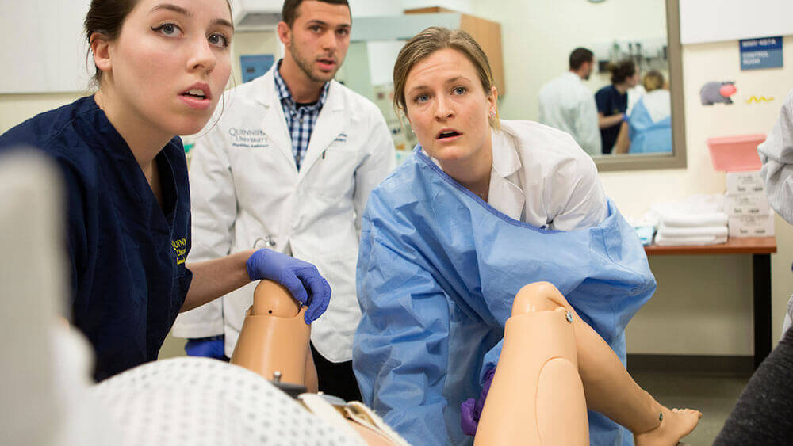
(1) between the purple nitrile glove at x=292, y=279 and the white lab coat at x=285, y=201 which is further from camera
Solution: the white lab coat
(2) between the spot at x=464, y=96 and the medical mannequin leg at x=276, y=337 which is further from camera
Solution: the spot at x=464, y=96
(3) between the spot at x=522, y=238 and the spot at x=116, y=348 which is further from camera
Solution: the spot at x=522, y=238
(4) Would you say the spot at x=260, y=349 sits under 3 ft away from the camera? Answer yes or no.
Solution: no
(5) In three-dimensional space, how far apart are the spot at x=116, y=348 and the purple nitrile glove at x=292, y=279 (feet)?
Solution: 1.0 ft
(6) What's the straight distance from the white lab coat at x=285, y=201 over to the medical mannequin leg at x=276, y=337 (feet)?
Solution: 2.6 ft
(7) how far the spot at x=522, y=238 from the spot at x=464, y=96
Measure in feet.
Solution: 1.0 ft
